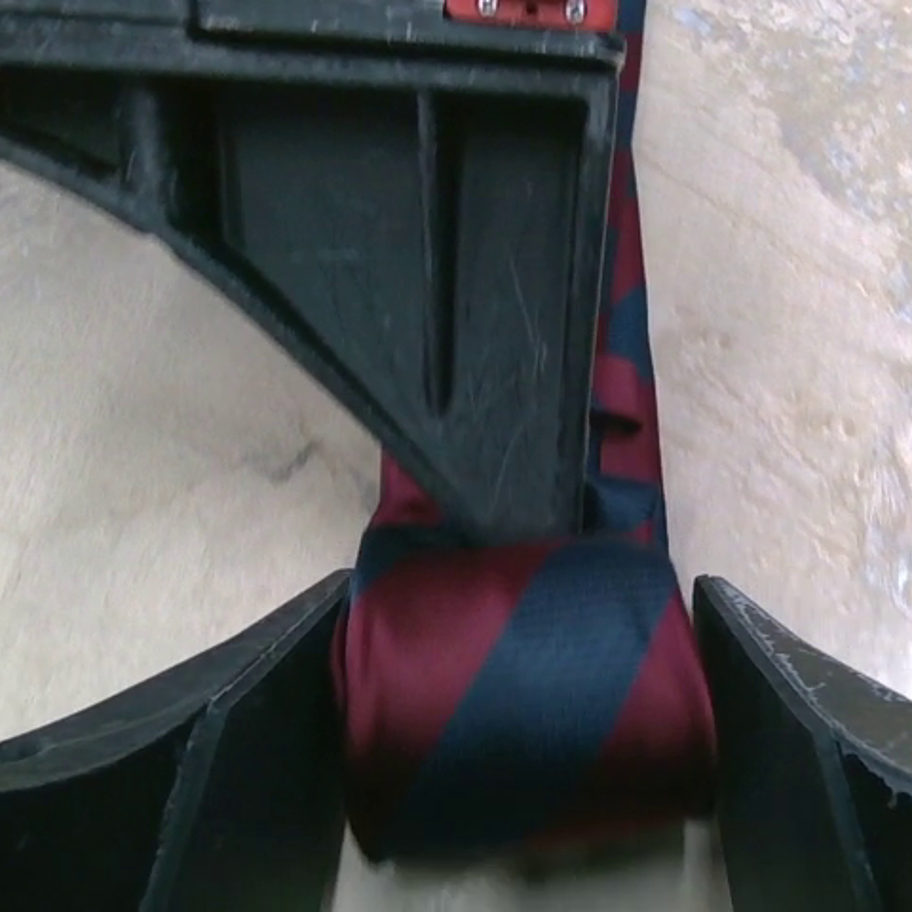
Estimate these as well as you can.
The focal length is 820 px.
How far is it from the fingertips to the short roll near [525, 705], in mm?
roughly 48 millimeters

